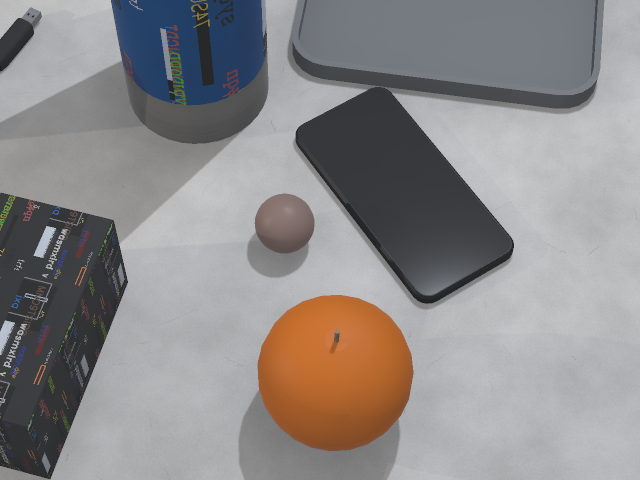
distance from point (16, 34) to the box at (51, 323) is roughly 25 cm
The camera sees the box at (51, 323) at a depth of 70 cm.
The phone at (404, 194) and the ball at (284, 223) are 8 cm apart.
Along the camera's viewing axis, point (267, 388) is 70 cm out.
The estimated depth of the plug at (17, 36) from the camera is 87 cm.
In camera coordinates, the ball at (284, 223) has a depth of 78 cm.
